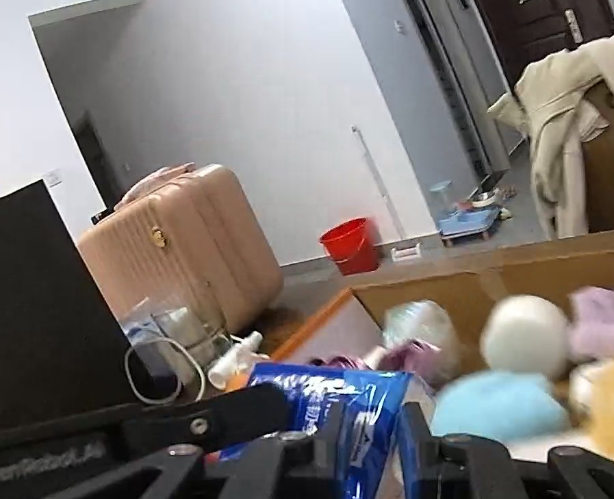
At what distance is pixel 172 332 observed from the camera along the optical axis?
62.5cm

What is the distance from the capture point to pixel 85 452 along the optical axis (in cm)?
11.4

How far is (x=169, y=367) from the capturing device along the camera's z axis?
628 mm

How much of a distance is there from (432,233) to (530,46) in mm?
2334

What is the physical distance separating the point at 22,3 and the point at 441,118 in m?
2.812

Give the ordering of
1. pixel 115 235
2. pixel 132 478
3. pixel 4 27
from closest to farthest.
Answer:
1. pixel 132 478
2. pixel 115 235
3. pixel 4 27

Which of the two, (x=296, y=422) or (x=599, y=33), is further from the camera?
(x=599, y=33)

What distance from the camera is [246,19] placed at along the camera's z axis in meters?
2.926

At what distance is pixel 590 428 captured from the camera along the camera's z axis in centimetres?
20.5

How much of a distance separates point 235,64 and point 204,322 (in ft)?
9.209

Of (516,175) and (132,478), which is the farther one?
(516,175)

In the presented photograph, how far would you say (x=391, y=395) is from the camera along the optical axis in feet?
0.458

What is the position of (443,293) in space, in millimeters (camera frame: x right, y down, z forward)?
(114, 36, 416)

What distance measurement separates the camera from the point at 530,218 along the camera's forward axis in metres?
2.670

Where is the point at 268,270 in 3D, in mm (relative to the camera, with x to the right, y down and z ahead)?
(-56, 30, 739)

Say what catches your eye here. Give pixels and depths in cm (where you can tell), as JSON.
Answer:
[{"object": "pink suitcase", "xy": [187, 239], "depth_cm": 64.9}, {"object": "teal ball", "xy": [499, 404], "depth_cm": 27.8}, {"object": "white ball", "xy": [526, 332], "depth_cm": 31.0}, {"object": "pack", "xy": [345, 397]}]

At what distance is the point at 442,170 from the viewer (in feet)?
10.098

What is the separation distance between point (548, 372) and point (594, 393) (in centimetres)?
7.9
